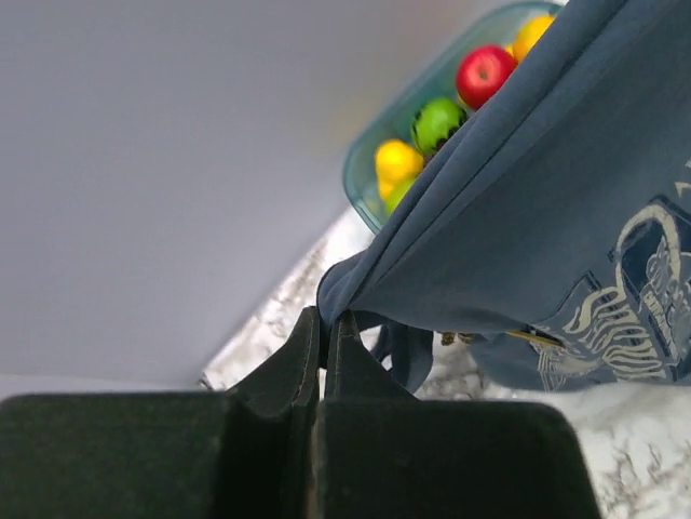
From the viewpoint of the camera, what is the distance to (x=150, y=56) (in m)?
0.391

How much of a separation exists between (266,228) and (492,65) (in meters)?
0.371

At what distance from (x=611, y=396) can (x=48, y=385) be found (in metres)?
0.676

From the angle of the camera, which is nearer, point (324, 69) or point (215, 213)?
point (324, 69)

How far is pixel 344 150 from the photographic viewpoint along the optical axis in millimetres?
613

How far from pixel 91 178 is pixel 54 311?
0.599ft

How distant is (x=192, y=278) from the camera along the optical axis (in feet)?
1.958

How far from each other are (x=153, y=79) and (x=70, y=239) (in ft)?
0.643

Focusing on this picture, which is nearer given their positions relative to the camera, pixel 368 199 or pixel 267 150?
pixel 267 150

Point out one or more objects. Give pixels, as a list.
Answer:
- cloth (540, 195)
- tiny gold brooch (446, 338)

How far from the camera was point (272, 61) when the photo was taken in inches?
18.26

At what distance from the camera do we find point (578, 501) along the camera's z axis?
29 mm

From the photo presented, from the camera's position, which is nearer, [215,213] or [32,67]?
[32,67]

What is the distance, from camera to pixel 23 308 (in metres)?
0.473

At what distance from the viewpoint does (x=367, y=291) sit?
138 mm

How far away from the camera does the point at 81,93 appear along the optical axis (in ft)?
1.240

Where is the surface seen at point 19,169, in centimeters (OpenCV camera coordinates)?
(-30.4, -8.8, 38.6)

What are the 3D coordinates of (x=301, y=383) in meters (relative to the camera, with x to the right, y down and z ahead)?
(-0.009, 0.023, 0.083)
